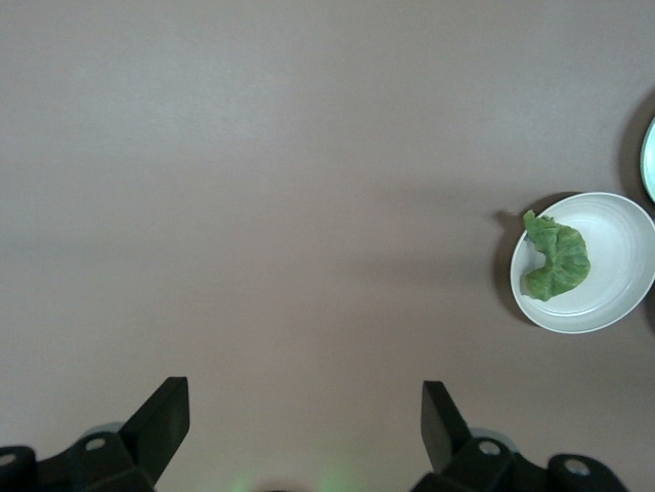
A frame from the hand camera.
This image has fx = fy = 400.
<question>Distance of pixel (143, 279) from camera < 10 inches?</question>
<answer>no</answer>
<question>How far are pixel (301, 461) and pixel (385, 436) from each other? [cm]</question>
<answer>approximately 14.2 centimetres</answer>
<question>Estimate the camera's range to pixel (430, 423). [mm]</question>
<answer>approximately 136 millimetres</answer>
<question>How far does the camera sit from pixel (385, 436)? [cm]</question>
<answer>approximately 62.4 centimetres</answer>
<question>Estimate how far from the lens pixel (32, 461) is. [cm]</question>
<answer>approximately 10.0 centimetres</answer>
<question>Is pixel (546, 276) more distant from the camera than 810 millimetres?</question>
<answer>no</answer>
